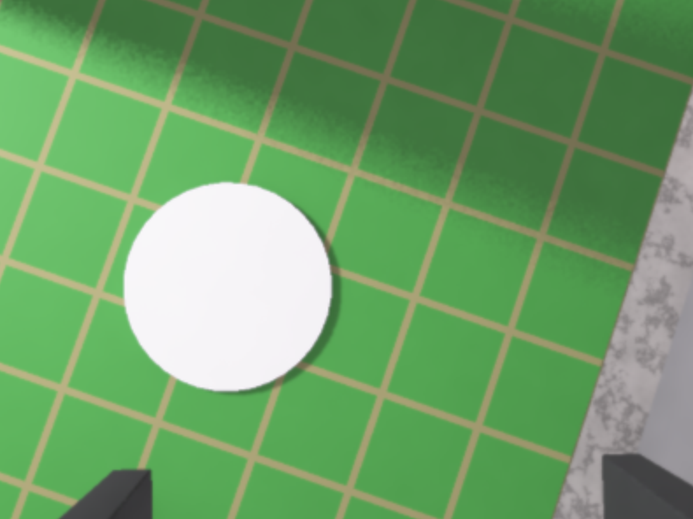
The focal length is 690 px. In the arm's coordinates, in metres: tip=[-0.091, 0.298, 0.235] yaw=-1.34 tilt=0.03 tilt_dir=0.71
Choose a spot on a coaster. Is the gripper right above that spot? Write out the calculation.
Coaster: at (227, 286)
Going straight down, the gripper lands at: (357, 382)
Gap right in the picture ≈ -0.063 m
Gap up in the picture ≈ 0.049 m
Picture right, in the arm's axes = (cos(yaw), sin(yaw)) = (cos(-1.34), sin(-1.34)) = (0.229, -0.973)
Picture up, in the arm's axes = (-sin(yaw), cos(yaw)) = (0.973, 0.229)
Move = gap right * picture right + gap up * picture up = -0.063 * (0.229, -0.973) + 0.049 * (0.973, 0.229) = (0.033, 0.073) m
Goal = tip + move = (-0.091, 0.298) + (0.033, 0.073) = (-0.058, 0.371) m
Distance to move = sqrt(0.033^2 + 0.073^2) = 0.080 m
Lined up (within 0.02 m)? 0.080 >= 0.02, so no
